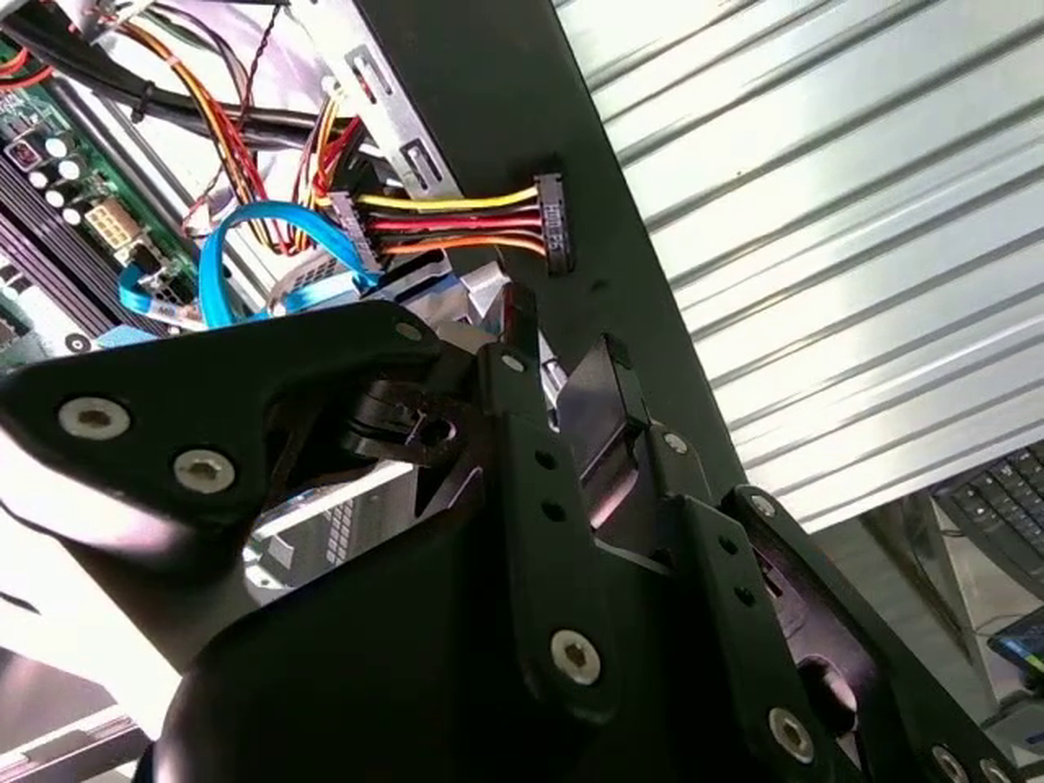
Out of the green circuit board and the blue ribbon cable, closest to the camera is the blue ribbon cable.
